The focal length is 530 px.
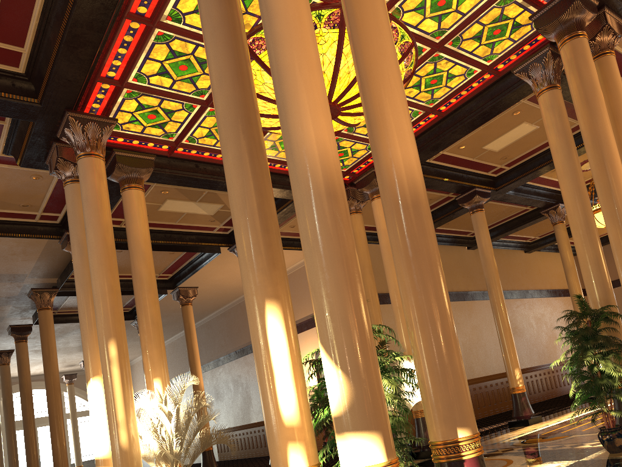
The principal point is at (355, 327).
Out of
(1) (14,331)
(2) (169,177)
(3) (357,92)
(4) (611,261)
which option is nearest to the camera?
(3) (357,92)

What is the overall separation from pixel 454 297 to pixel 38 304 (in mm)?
12424

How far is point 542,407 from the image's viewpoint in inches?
662

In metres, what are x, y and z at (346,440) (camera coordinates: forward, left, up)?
(3.16, 0.03, -0.67)

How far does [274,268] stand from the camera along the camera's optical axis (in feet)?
13.0

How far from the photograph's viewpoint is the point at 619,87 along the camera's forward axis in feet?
24.0

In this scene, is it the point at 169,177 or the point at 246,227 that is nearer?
the point at 246,227

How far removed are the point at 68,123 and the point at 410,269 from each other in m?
5.99

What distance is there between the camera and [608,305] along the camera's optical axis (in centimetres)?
687

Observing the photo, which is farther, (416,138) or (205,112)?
(416,138)

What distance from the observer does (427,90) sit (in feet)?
29.2

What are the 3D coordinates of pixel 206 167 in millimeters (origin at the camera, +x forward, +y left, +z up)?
(9814, 2751, 2973)

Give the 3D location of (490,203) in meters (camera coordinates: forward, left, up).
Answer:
(15.42, -3.98, 3.62)

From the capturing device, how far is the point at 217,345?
75.0 ft

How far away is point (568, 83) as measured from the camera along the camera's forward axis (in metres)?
6.96

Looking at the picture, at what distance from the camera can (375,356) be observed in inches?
130

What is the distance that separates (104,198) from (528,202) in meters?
11.6

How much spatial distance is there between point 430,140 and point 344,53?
370cm

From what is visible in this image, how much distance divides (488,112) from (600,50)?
2307 mm

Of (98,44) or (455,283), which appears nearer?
(98,44)

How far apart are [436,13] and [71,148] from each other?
5.56 meters

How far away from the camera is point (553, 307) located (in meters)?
22.0

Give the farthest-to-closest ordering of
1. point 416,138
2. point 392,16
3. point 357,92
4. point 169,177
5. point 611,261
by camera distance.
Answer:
1. point 611,261
2. point 416,138
3. point 169,177
4. point 357,92
5. point 392,16
